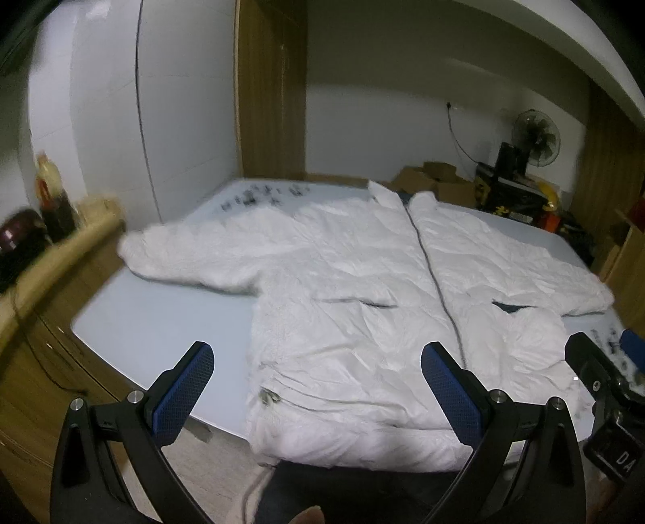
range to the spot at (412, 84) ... 131.3 cm
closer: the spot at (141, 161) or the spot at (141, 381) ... The spot at (141, 381)
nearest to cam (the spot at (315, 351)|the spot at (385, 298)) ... The spot at (315, 351)
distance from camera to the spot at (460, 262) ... 51.1 cm
